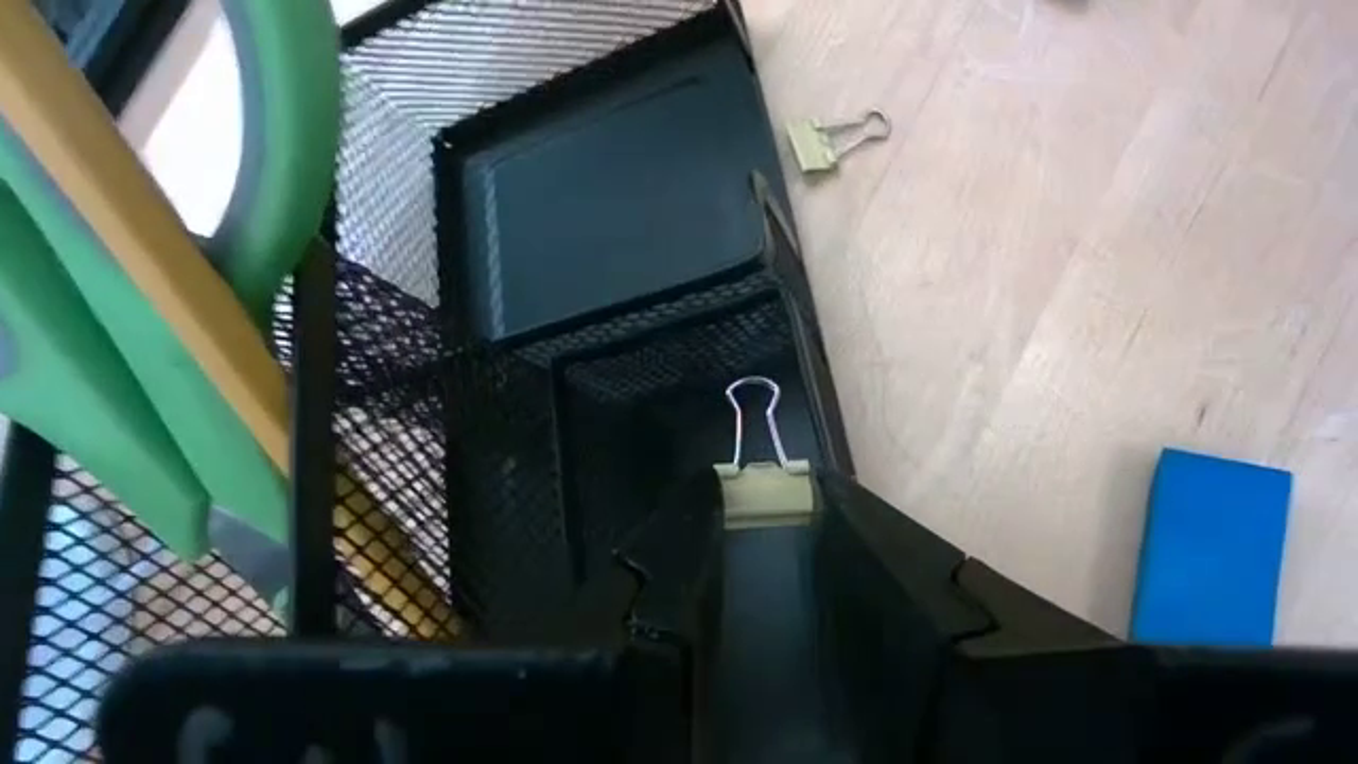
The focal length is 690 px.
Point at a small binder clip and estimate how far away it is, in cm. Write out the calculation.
Location: (813, 136)
Endpoints: (792, 148), (888, 136)
Apparent size = sqrt((888 - 792)**2 + (148 - 136)**2) = 97 px
Actual size ~ 2.5 cm
Distance = focal length * actual size / apparent size = 690 * 2.5 / 97 = 17.8 cm
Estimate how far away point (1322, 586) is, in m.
0.121
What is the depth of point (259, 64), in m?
0.067
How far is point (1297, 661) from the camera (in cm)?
3.4
